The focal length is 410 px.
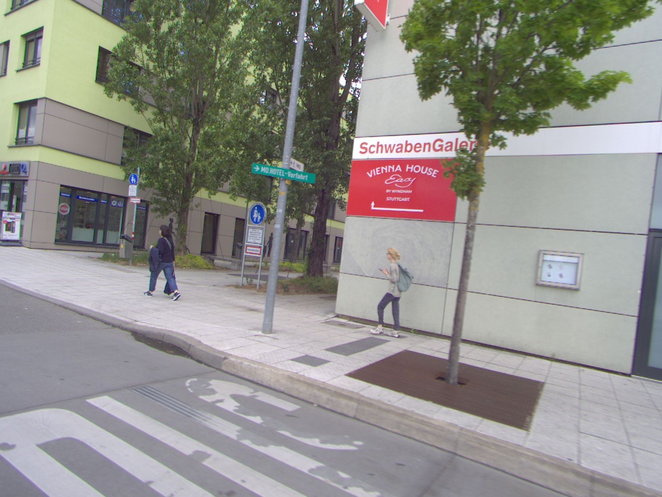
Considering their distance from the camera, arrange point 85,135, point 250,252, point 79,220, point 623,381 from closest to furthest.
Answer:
point 623,381 → point 250,252 → point 85,135 → point 79,220

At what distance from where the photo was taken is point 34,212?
56.3 feet

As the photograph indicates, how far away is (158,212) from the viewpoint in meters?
18.7

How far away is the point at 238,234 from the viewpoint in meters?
28.2

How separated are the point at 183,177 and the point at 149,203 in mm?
1789

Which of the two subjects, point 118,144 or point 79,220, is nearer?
point 118,144

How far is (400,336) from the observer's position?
302 inches

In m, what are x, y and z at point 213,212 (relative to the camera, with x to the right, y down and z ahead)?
(-7.24, -2.14, 25.44)

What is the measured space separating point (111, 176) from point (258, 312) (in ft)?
47.7

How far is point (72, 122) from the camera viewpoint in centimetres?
1825

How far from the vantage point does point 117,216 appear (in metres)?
23.9

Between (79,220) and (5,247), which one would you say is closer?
(5,247)

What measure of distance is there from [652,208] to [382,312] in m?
4.51

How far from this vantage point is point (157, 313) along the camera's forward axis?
7895mm

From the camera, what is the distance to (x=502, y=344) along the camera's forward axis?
722 cm

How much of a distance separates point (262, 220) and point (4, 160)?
14.8 metres

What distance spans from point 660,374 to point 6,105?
2526 centimetres

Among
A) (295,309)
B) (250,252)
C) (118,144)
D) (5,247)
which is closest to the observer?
(295,309)

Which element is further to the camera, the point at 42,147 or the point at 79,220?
the point at 79,220

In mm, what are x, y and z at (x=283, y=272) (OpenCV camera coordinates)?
(-2798, 1375, 24027)

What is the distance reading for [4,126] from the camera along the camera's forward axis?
19255mm

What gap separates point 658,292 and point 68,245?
21.0 metres

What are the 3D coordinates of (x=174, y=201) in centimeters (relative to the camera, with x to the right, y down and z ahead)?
(-709, -203, 1865)
